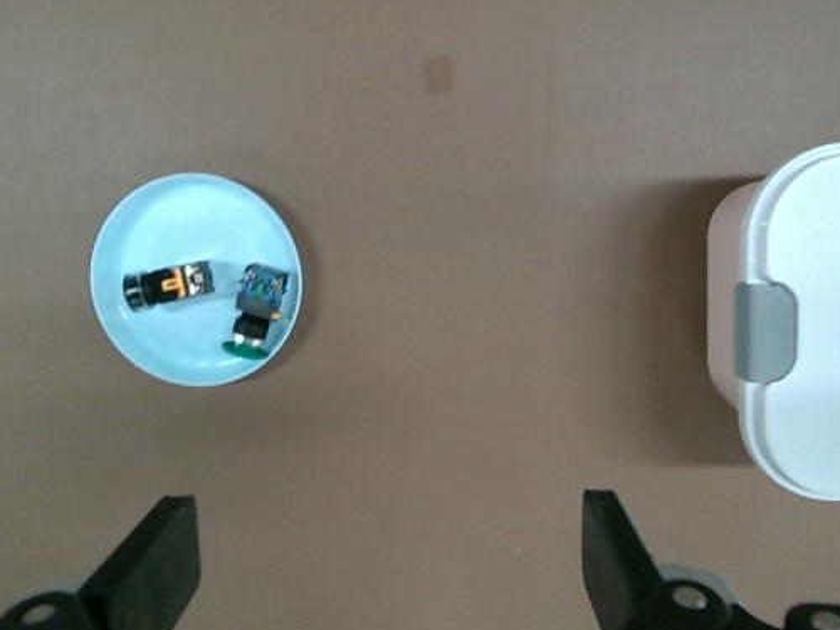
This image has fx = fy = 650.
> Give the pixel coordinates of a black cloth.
I can't tell, because I don't see any black cloth.
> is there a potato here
No.
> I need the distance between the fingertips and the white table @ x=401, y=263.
I can't spot any white table.
